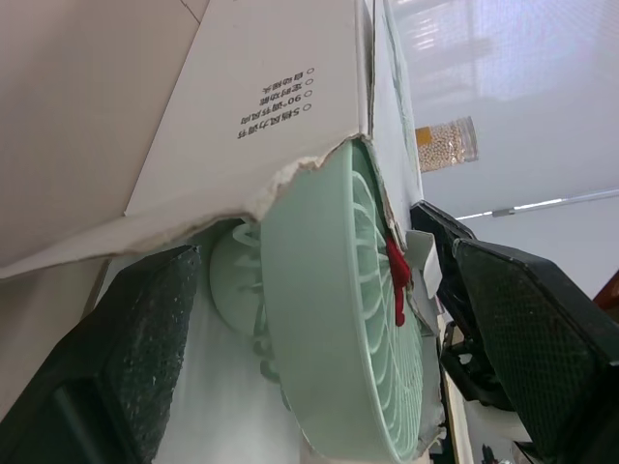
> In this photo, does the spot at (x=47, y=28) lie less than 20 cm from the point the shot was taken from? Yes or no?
yes
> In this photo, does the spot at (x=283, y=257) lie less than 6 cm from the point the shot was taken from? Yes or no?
no
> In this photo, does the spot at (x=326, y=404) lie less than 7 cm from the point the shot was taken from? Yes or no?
no
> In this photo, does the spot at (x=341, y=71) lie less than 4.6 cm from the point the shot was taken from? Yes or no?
no
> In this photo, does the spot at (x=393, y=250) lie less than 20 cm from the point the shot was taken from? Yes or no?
yes
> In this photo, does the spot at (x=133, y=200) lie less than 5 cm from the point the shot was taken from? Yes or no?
no
